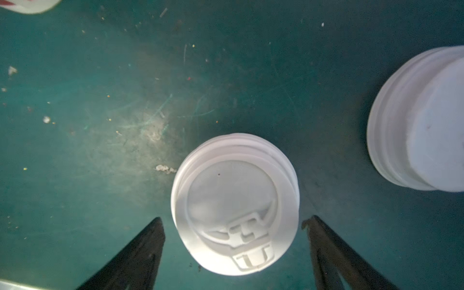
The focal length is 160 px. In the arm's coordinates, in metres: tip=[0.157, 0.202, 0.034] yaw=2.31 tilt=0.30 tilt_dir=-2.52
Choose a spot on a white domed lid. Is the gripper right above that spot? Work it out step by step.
White domed lid: pixel (235, 206)
Where the gripper would land: (232, 228)
Error right in the image ≈ 0.002 m
Error up in the image ≈ 0.013 m
Image right, in the arm's axes = (cos(yaw), sin(yaw)) = (cos(2.31), sin(2.31)) = (-0.674, 0.739)
Image up, in the arm's axes = (-sin(yaw), cos(yaw)) = (-0.739, -0.674)
Move = error right * image right + error up * image up = 0.002 * (-0.674, 0.739) + 0.013 * (-0.739, -0.674) = (-0.011, -0.007) m
New position = tip + move = (0.157, 0.202) + (-0.011, -0.007) = (0.146, 0.195) m
Distance to move = sqrt((-0.011)^2 + (-0.007)^2) = 0.013 m
Lined up (within 0.02 m)? 0.013 < 0.02, so yes
